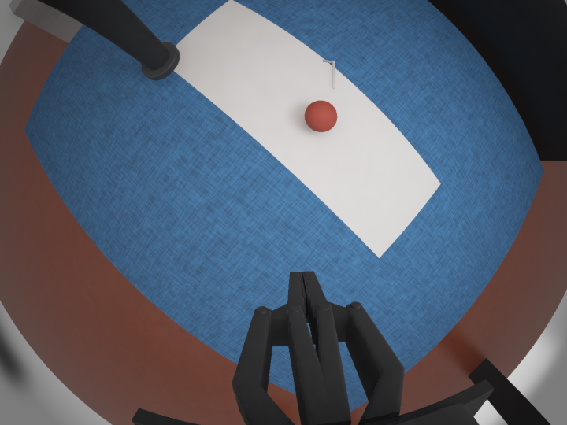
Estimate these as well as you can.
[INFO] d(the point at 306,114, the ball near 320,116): 1.1 inches
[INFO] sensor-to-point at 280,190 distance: 16.2 inches
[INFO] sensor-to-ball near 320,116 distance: 13.3 inches
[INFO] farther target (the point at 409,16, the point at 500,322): the point at 500,322
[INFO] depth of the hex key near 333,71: 14.6 inches
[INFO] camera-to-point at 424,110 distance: 15.2 inches
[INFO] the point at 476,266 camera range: 17.4 inches
